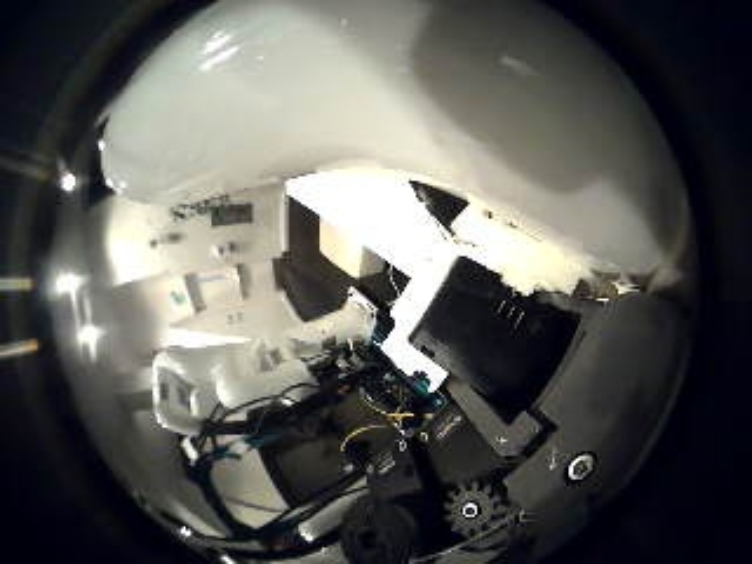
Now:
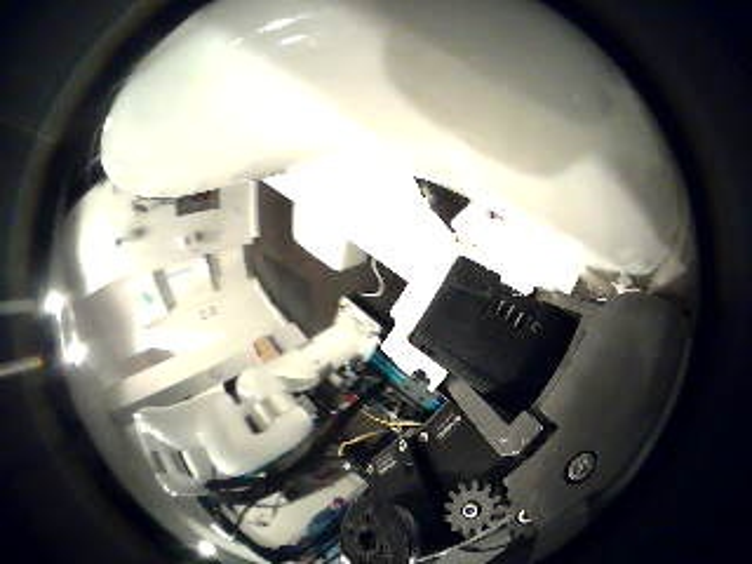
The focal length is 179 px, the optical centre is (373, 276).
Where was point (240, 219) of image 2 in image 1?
[272, 234]
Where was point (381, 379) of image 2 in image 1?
[383, 364]
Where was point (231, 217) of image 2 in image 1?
[263, 231]
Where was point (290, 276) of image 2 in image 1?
[315, 287]
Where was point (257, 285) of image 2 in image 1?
[284, 297]
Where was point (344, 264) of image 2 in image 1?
[361, 271]
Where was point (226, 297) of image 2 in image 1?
[254, 305]
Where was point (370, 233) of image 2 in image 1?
[373, 232]
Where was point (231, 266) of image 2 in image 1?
[261, 277]
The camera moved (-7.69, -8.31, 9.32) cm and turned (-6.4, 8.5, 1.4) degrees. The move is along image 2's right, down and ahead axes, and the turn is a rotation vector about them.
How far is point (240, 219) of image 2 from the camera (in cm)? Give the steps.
Match in image 1: (272, 234)
Lens distortion: too large to triangulate
Depth ≈ 245.9 cm
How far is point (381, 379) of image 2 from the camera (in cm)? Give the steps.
Match in image 1: (383, 364)
Lens distortion: too large to triangulate
Depth ≈ 48.5 cm
